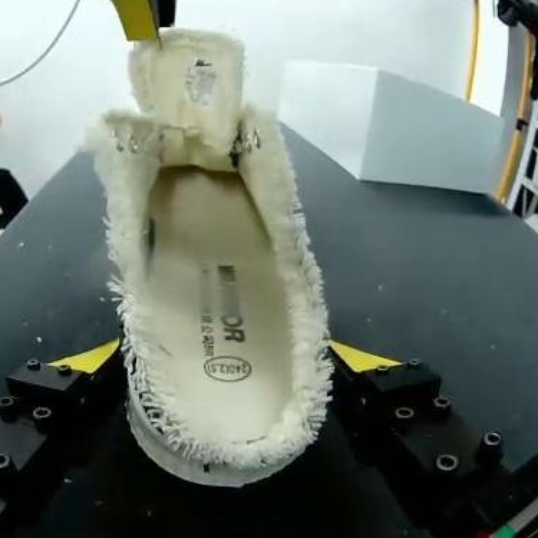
* **depth of the shoe:** 9 cm.
* **the shoe grip opening:** 7 cm.
* **the insole depth from viewpoint:** 9 cm.
